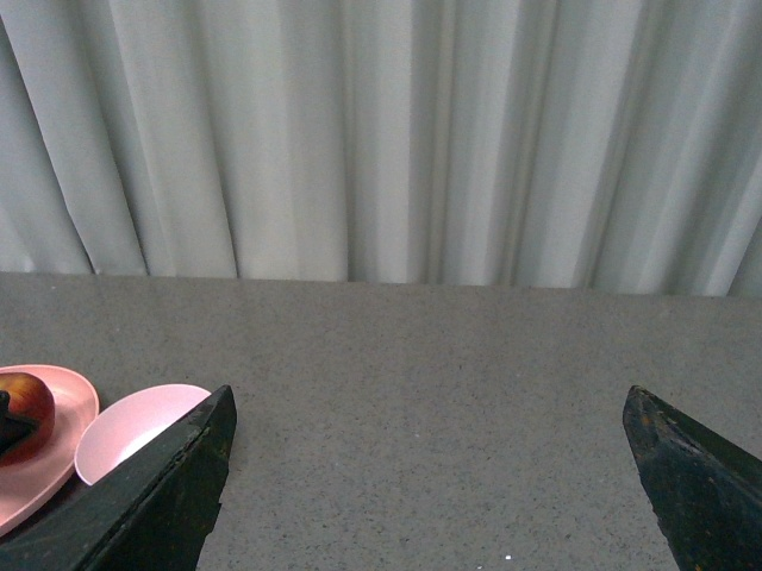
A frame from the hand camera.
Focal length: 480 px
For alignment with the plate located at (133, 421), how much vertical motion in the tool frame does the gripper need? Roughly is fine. 26 centimeters down.
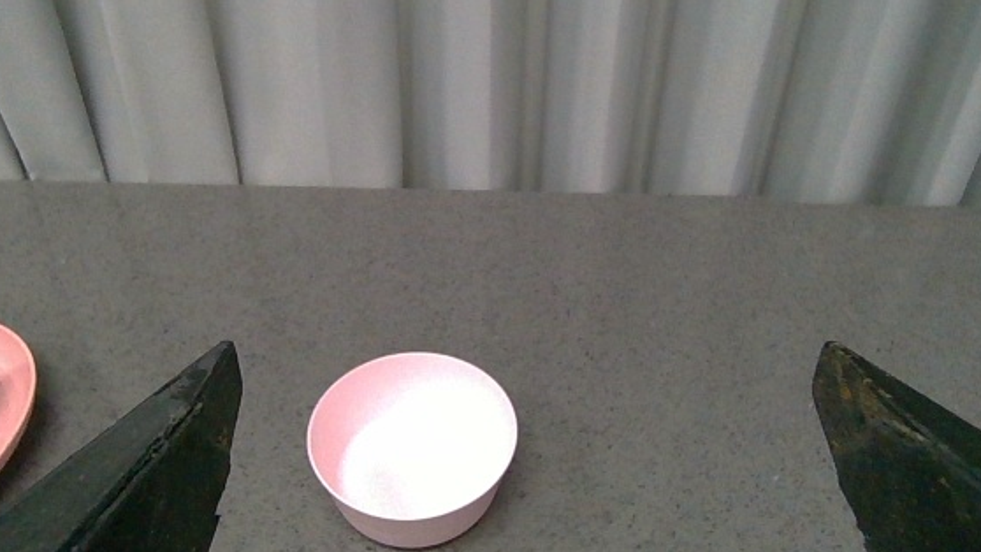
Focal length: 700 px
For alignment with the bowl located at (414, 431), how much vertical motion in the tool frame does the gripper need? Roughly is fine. 29 centimeters down.
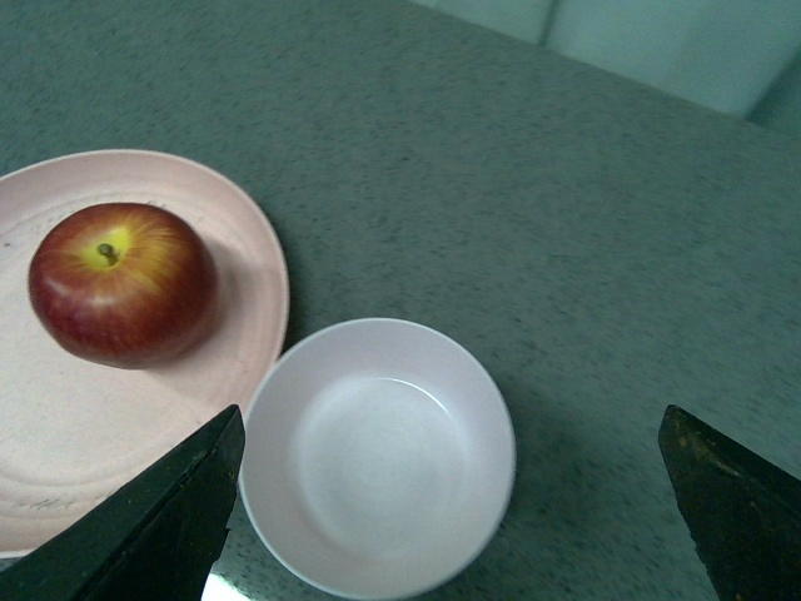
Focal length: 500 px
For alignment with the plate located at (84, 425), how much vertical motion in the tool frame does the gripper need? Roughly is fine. 11 centimeters down.
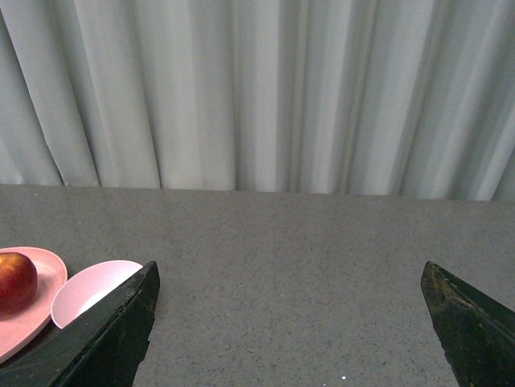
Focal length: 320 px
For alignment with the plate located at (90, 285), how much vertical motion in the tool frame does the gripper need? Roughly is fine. 26 centimeters down.
